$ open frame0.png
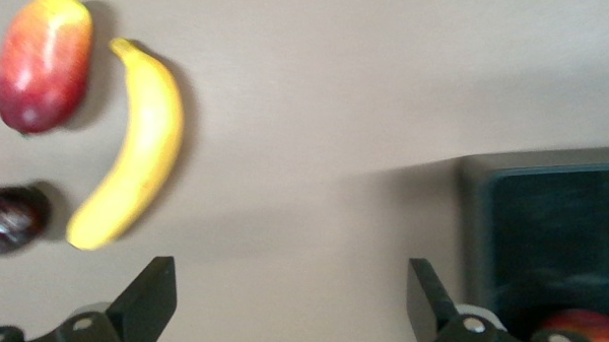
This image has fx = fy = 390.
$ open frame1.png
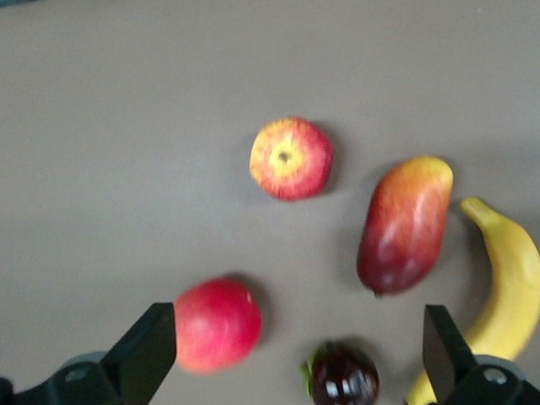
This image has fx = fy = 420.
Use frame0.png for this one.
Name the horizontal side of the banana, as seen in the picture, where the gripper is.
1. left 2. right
2. right
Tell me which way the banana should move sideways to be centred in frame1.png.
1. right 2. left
2. left
